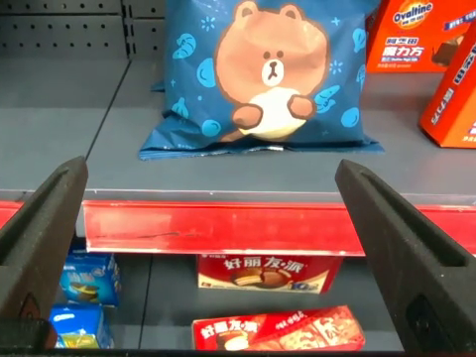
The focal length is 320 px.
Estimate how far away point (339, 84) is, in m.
0.262
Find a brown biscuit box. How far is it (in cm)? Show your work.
Position in the image: (273, 273)
Edge pixels: (198, 270), (334, 275)
Size in the image = √((334 - 198)² + (275 - 270)²) = 136 px
Real size ≈ 26.5 cm
Depth = focal length · real size / size in the image = 320 · 26.5 / 136 = 62.4 cm
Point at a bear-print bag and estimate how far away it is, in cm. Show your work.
Position in the image: (266, 56)
Edge pixels: (165, 79), (364, 78)
Size in the image = √((364 - 165)² + (79 - 78)²) = 199 px
Real size ≈ 16.5 cm
Depth = focal length · real size / size in the image = 320 · 16.5 / 199 = 26.5 cm
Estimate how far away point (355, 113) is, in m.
0.270
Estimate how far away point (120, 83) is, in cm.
41.2
